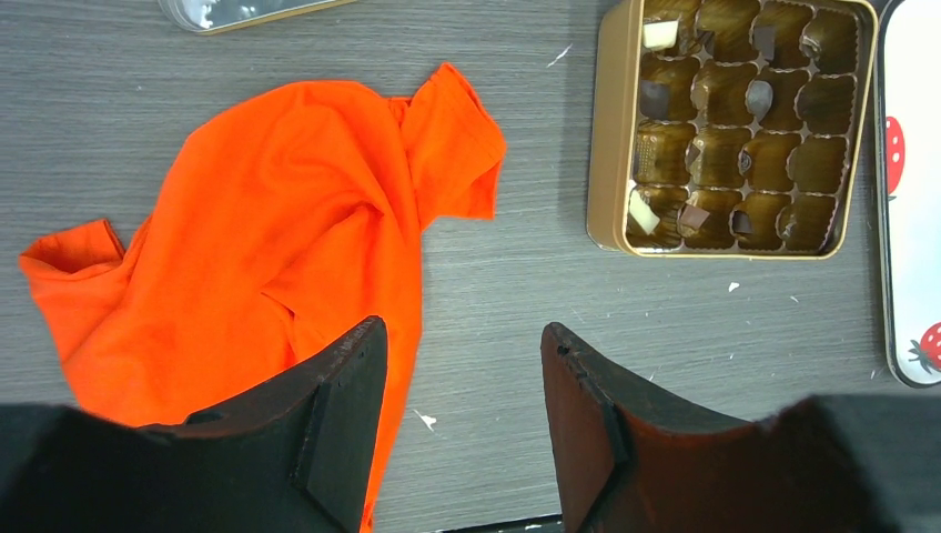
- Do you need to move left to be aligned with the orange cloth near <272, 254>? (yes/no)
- yes
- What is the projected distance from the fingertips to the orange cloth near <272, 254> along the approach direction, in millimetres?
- Still 131 millimetres.
